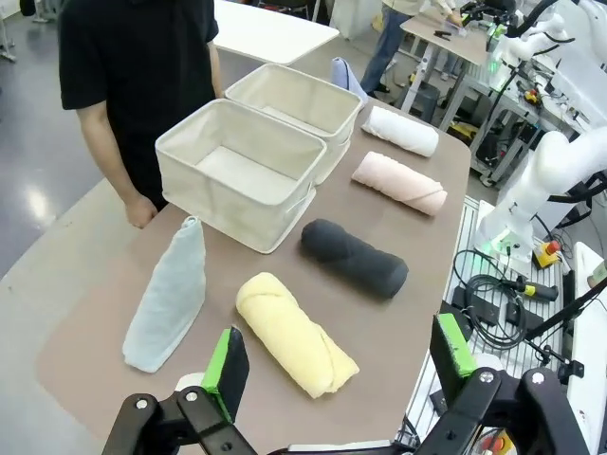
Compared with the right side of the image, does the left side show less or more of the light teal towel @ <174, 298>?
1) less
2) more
2) more
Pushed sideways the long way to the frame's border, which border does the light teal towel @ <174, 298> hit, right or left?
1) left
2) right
2) right
